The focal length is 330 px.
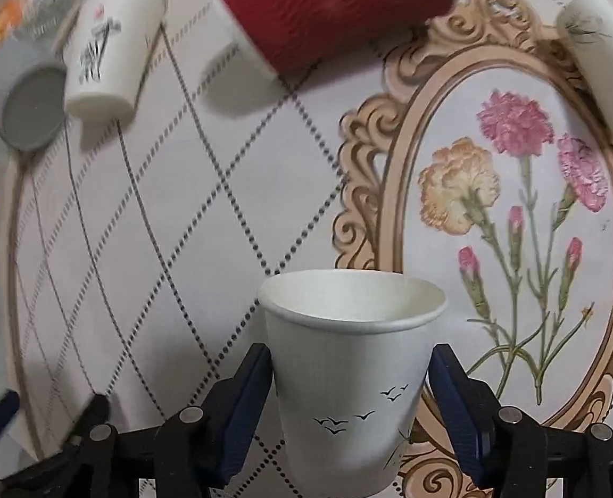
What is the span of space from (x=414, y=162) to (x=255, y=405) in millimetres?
135

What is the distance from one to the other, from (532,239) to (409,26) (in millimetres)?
148

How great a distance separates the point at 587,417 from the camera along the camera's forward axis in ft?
0.42

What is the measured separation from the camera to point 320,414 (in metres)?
0.09

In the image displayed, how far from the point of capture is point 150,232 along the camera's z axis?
0.19 m

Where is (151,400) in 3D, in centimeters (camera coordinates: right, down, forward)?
(-10.5, 9.6, 18.2)

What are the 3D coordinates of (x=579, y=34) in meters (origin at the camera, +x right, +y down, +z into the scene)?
(0.155, -0.135, 0.111)

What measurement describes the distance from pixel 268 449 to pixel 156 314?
10.4 cm

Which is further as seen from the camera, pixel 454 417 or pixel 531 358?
pixel 531 358

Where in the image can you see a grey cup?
(24, 101)

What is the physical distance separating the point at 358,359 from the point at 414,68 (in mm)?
162

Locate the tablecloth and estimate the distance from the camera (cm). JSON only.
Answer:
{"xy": [192, 235], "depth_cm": 18.0}

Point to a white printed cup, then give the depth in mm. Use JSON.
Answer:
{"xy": [107, 49], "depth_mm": 147}

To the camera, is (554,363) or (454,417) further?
(554,363)

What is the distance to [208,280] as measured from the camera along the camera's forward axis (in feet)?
0.58

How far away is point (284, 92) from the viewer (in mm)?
174

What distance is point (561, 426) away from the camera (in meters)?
0.13

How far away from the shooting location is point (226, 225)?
0.18 meters

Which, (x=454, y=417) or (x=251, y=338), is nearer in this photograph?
(x=454, y=417)

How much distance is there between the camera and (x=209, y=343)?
0.17 m
